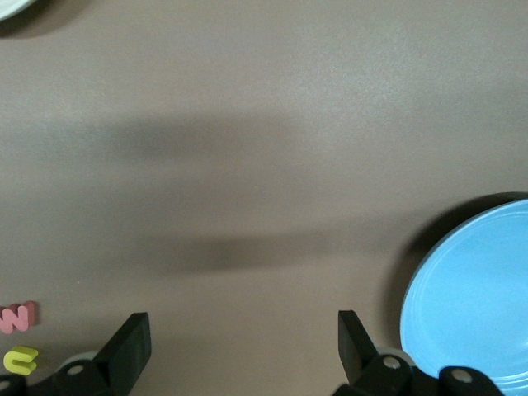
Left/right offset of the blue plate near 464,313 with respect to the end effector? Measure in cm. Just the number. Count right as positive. 18.2
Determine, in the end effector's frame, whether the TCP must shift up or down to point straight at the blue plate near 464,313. down
